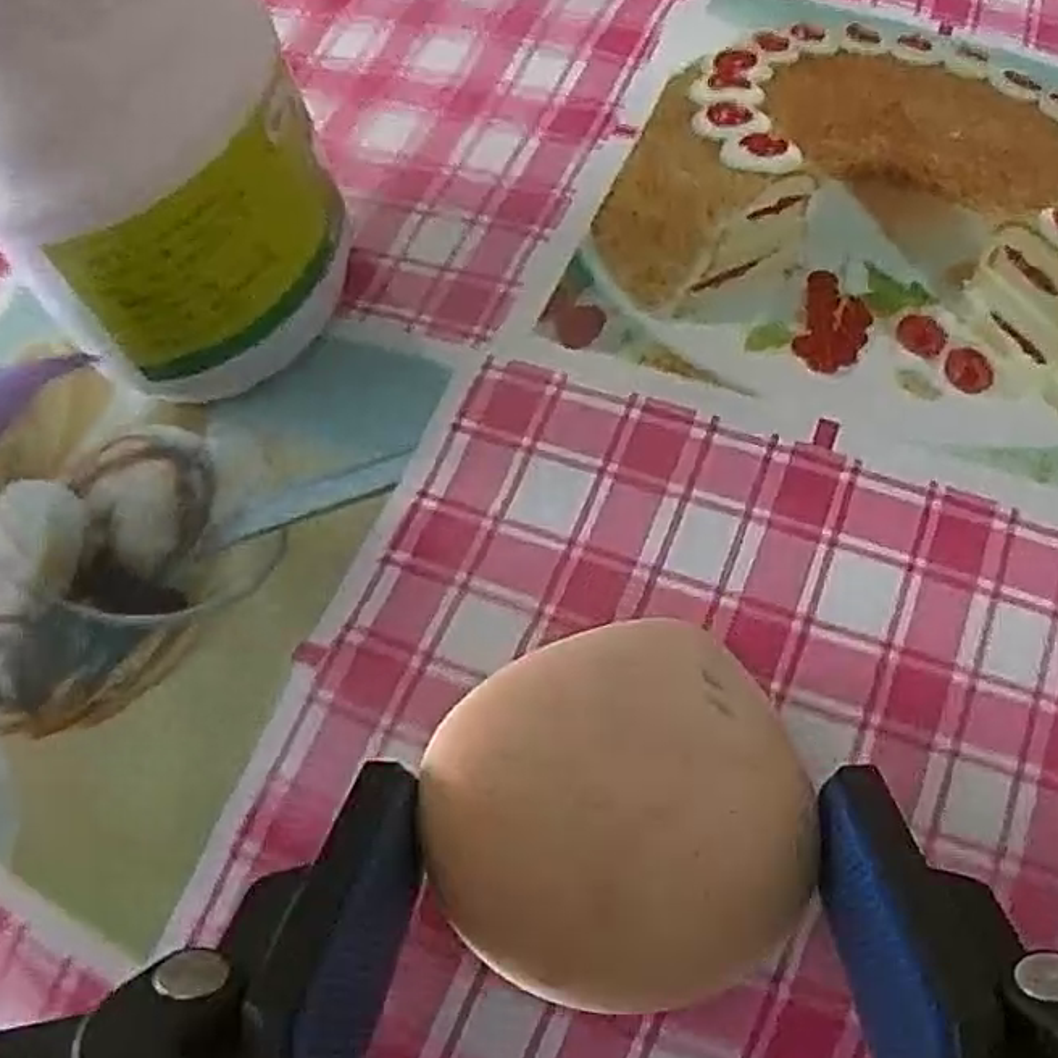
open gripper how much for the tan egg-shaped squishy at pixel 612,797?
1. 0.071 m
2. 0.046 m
2
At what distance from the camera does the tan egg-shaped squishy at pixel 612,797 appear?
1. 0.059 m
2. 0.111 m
2
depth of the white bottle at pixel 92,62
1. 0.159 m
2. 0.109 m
2
